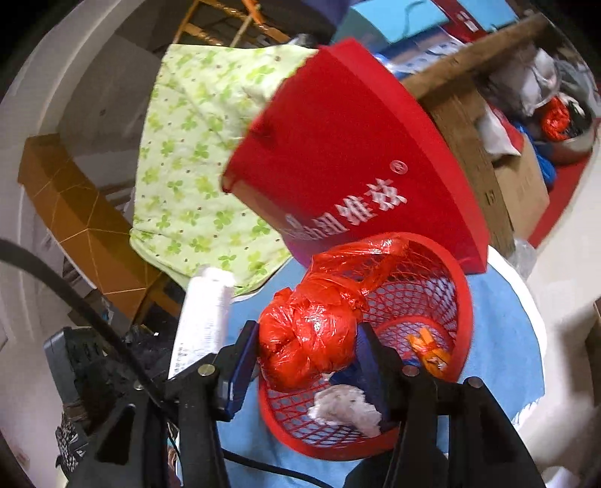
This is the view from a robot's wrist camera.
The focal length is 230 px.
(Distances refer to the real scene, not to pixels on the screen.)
Between pixel 238,359 and pixel 349,350, the distance is 5.8 cm.
Pixel 502,281 lies at a distance from pixel 272,271 of about 89.0 cm.
The depth at pixel 311,186 is 25.0 cm.
In camera coordinates, pixel 238,359 has a depth of 8.3 cm.
Looking through the camera, pixel 502,281 is about 22.2 cm away.
Pixel 349,350 appears at a camera distance of 11.3 cm.
Pixel 178,218 and pixel 460,158 sit about 131.2 cm from each other.
Of pixel 178,218 and pixel 460,158, the lower depth value goes to pixel 460,158.
